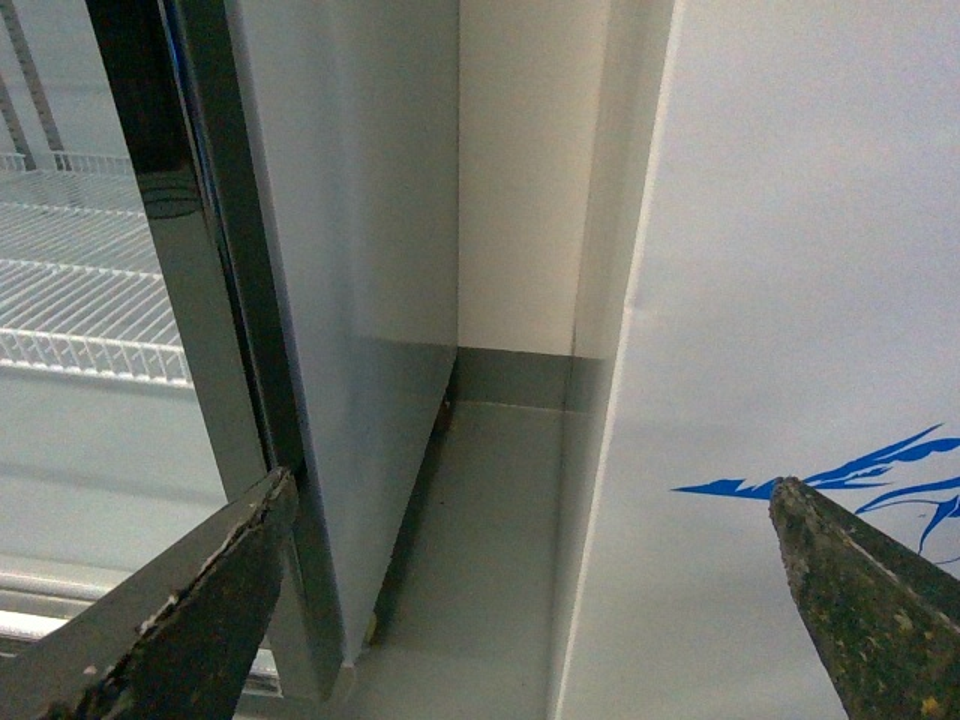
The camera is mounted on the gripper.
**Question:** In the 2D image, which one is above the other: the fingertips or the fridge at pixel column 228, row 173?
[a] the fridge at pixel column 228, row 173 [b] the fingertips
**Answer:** [a] the fridge at pixel column 228, row 173

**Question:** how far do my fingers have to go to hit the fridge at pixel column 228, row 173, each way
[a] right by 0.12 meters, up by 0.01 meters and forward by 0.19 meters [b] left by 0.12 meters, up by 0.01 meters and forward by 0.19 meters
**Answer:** [b] left by 0.12 meters, up by 0.01 meters and forward by 0.19 meters

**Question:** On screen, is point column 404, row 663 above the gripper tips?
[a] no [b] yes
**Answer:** [a] no

